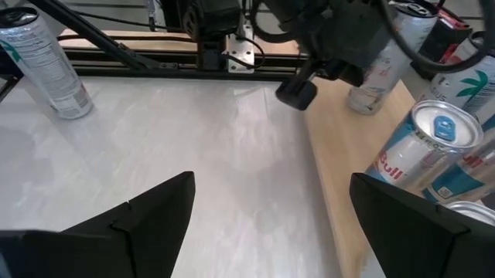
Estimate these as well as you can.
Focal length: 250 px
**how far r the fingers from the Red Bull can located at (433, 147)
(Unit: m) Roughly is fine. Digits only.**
0.16

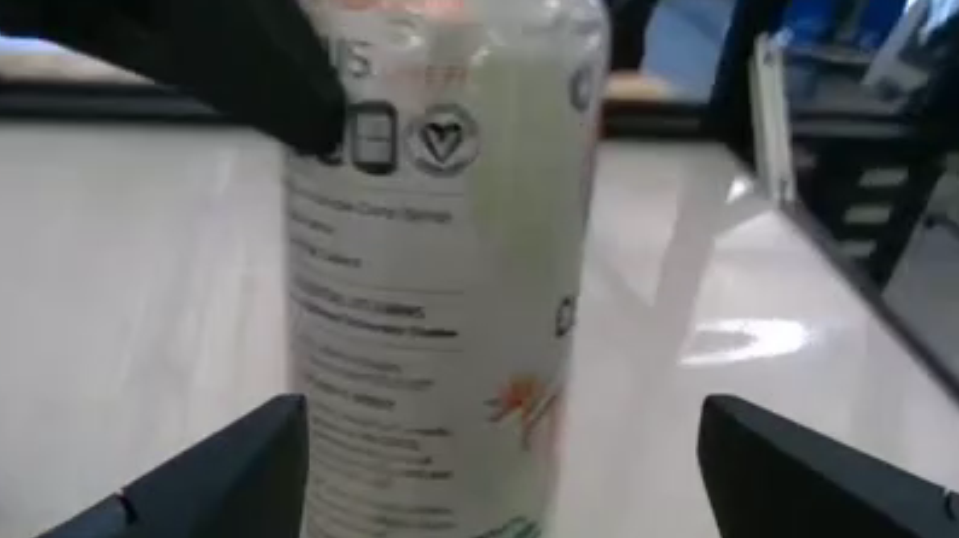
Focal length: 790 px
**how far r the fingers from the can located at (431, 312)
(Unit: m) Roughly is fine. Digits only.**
0.03

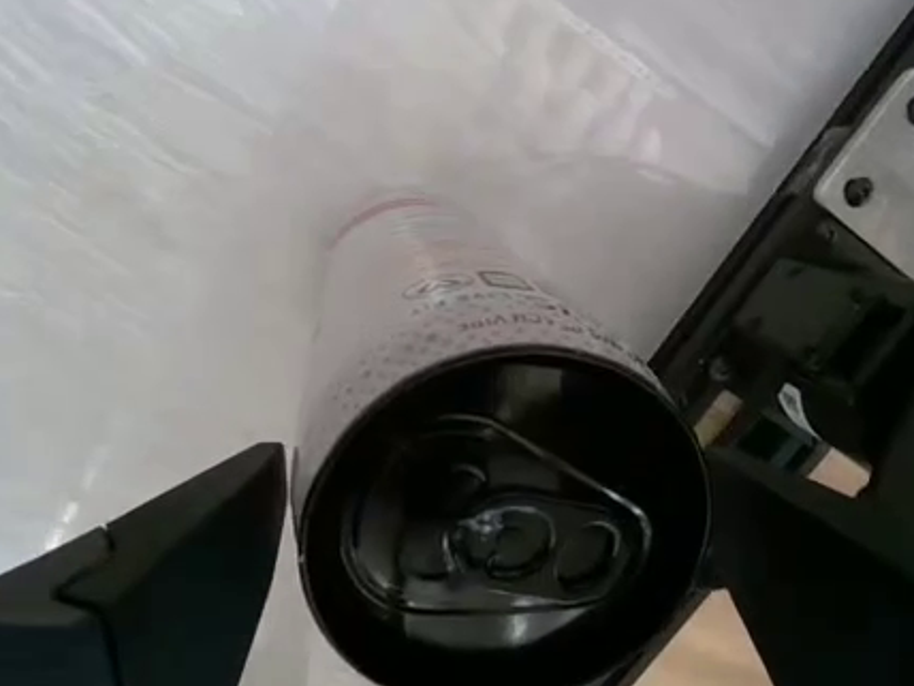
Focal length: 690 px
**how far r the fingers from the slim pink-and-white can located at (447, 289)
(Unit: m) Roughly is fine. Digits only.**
0.03

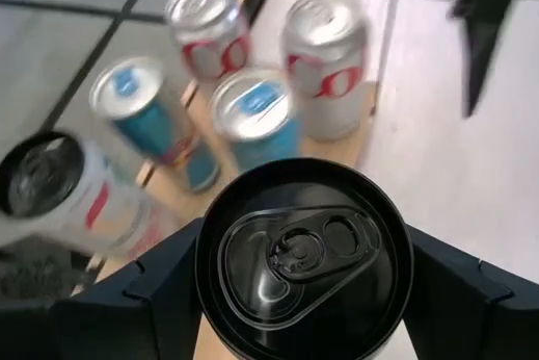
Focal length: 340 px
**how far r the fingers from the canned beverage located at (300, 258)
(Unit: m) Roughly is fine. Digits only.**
0.02

